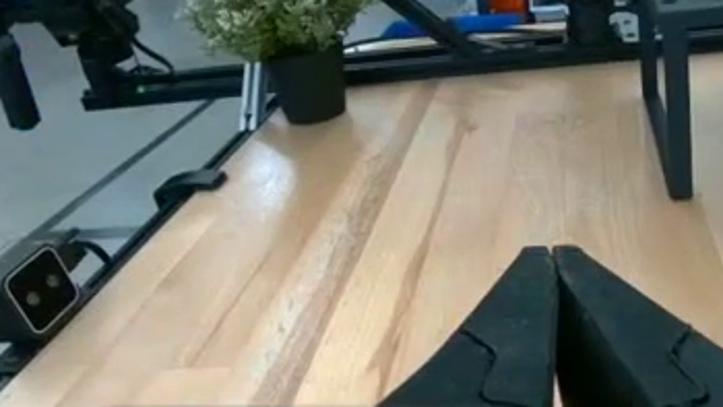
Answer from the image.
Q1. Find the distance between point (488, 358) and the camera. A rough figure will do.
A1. Around 7cm.

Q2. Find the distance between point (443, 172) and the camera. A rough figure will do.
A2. Around 56cm.

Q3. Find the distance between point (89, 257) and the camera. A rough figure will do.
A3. Around 53cm.

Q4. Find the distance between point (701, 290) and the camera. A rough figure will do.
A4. Around 35cm.

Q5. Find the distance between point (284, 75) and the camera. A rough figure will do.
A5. Around 68cm.

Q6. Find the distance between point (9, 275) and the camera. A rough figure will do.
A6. Around 45cm.

